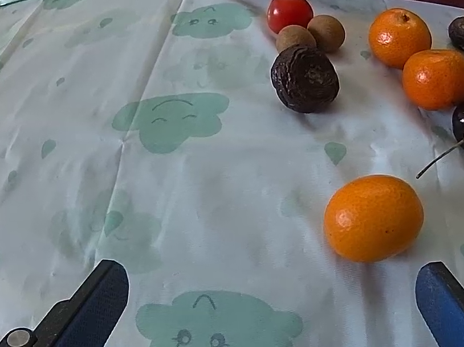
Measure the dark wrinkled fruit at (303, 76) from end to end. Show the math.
Actual span ≈ 3.7 cm
Opposite edges: (289, 46), (319, 109)
Span in pixels = √((319 - 289)² + (109 - 46)²) = 70 px
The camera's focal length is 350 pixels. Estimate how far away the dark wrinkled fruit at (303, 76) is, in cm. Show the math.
Depth = focal length · actual span / span in pixels = 350 · 3.7 / 70 = 18.5 cm
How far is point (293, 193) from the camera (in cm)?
16.7
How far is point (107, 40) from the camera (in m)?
0.246
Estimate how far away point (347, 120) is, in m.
0.190
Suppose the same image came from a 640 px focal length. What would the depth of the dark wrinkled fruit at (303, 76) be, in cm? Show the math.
Depth = focal length · actual span / span in pixels = 640 · 3.7 / 70 = 33.8 cm
